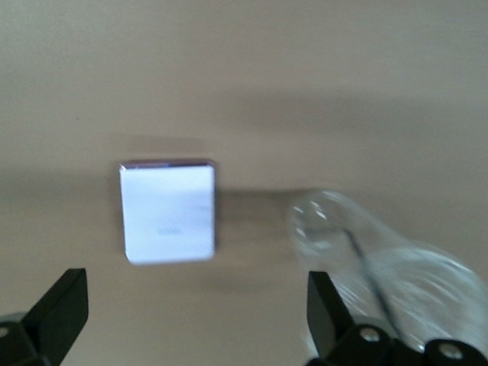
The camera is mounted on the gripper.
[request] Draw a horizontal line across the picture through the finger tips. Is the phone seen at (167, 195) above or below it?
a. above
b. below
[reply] a
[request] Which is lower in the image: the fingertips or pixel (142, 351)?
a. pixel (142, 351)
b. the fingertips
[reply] a
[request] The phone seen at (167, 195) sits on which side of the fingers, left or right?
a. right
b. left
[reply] b
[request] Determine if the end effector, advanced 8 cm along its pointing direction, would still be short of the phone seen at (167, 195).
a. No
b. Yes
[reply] b
